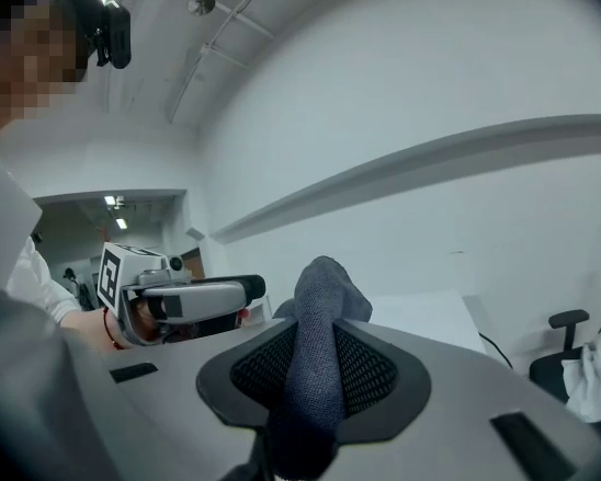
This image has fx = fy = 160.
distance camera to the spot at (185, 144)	190.8 cm
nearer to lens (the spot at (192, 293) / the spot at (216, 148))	The spot at (192, 293)
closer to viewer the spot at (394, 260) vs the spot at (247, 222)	The spot at (394, 260)
